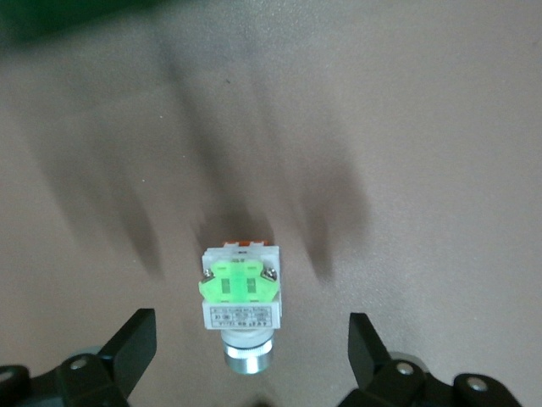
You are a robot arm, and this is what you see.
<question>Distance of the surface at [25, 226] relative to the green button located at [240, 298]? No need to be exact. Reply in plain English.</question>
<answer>Going straight from the green button located at [240, 298] to the surface at [25, 226] covers 13 centimetres.</answer>
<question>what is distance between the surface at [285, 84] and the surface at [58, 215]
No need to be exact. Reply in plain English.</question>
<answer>The distance separating the surface at [285, 84] and the surface at [58, 215] is roughly 14 centimetres.</answer>
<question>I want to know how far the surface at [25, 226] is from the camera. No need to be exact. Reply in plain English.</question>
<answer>The depth at the surface at [25, 226] is 18 centimetres.</answer>
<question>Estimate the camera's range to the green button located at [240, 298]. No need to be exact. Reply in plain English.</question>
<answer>Along the camera's viewing axis, the green button located at [240, 298] is 15 centimetres out.</answer>
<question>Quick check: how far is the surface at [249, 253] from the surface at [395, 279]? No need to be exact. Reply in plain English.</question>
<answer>The Euclidean distance from the surface at [249, 253] to the surface at [395, 279] measures 8 centimetres.</answer>
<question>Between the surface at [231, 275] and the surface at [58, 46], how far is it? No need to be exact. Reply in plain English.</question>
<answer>The actual distance between the surface at [58, 46] and the surface at [231, 275] is close to 14 centimetres.</answer>
